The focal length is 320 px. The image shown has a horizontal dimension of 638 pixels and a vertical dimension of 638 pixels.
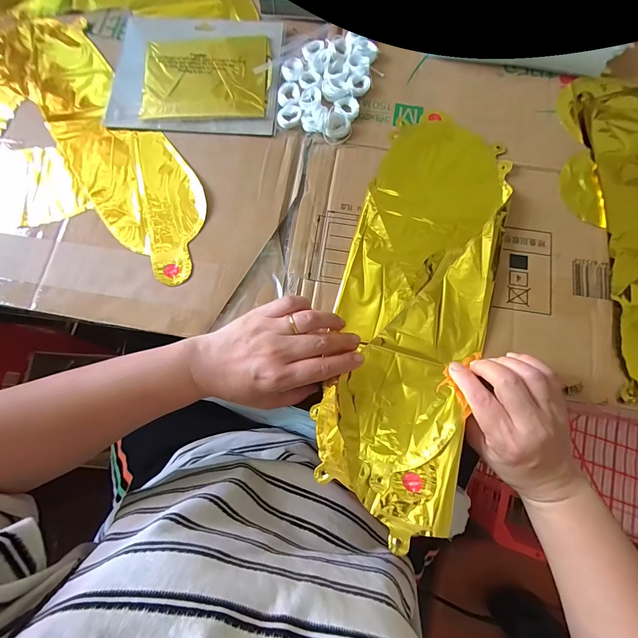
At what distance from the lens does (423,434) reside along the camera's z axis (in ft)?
0.920

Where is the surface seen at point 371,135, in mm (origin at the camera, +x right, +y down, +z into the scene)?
(60, -210, 365)

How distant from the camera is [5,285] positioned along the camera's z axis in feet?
1.099

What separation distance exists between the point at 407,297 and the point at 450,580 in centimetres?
55.5

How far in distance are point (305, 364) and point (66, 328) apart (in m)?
1.179

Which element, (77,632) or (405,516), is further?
(405,516)

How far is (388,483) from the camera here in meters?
0.268

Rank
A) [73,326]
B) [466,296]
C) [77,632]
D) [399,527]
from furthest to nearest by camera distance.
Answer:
[73,326], [466,296], [399,527], [77,632]

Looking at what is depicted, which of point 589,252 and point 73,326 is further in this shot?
point 73,326

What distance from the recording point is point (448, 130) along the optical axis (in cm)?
36.8

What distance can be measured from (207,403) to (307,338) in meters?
0.279

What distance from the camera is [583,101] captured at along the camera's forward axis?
37.4 centimetres

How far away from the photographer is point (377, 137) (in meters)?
0.365

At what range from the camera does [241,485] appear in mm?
284

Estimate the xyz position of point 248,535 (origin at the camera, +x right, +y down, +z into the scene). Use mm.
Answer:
(-51, 154, 231)

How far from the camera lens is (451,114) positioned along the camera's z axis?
378mm

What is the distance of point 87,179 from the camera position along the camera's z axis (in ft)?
1.193

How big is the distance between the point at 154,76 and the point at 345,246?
0.320 metres

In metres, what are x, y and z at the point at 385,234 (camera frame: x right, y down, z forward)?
(0.069, -0.089, 0.334)

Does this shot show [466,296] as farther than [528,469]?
Yes

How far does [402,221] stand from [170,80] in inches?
12.92

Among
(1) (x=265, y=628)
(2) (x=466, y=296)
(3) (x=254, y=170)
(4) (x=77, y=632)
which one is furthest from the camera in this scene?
(3) (x=254, y=170)

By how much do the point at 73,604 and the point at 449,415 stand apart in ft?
0.876
